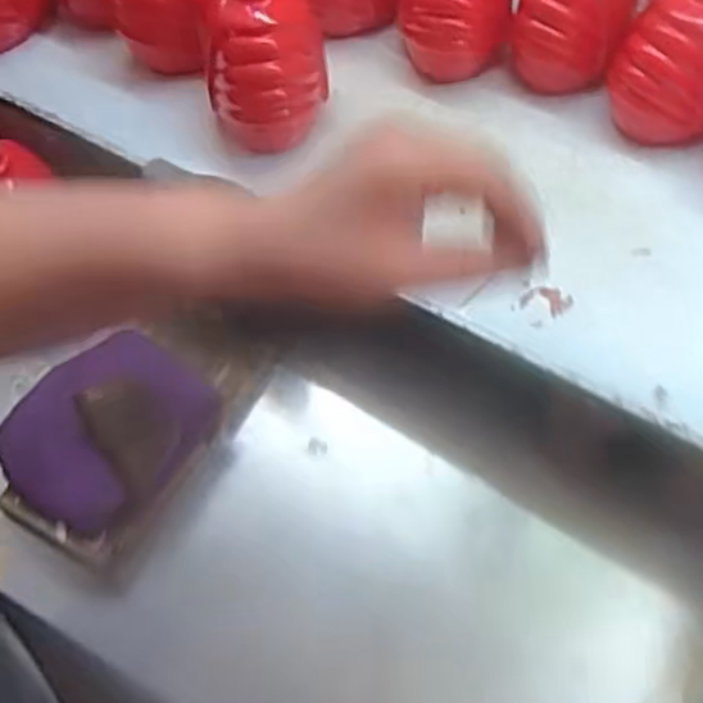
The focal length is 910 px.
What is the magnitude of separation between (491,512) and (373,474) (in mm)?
93

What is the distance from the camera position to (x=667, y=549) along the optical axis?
67.5 centimetres

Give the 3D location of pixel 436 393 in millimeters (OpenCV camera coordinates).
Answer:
(69, 30, 737)

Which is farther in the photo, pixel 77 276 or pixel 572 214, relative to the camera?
pixel 572 214

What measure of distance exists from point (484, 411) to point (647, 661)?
20.1 centimetres

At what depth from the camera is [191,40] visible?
68.8 centimetres

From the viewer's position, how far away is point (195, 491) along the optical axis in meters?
0.707

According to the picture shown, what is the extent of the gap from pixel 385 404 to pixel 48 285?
0.387m

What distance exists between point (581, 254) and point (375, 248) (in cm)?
33.1

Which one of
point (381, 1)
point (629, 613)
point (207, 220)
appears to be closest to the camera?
point (207, 220)

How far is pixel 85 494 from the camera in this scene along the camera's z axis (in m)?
0.656

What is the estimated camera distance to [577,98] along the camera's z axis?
72.9 centimetres

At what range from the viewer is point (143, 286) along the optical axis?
0.397 meters

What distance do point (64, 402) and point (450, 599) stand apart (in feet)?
1.004

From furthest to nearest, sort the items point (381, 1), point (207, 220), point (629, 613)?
1. point (381, 1)
2. point (629, 613)
3. point (207, 220)

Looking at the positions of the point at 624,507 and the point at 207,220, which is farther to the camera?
the point at 624,507

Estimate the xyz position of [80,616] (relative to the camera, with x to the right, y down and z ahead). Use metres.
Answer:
(-0.183, 0.175, 0.689)

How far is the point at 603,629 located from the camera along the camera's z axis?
25.85 inches

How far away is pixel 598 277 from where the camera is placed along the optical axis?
0.649 meters

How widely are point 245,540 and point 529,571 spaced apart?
20.5cm

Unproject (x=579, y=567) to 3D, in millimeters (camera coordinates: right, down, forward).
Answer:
(164, 150, 683)

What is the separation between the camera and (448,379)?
2.398 feet
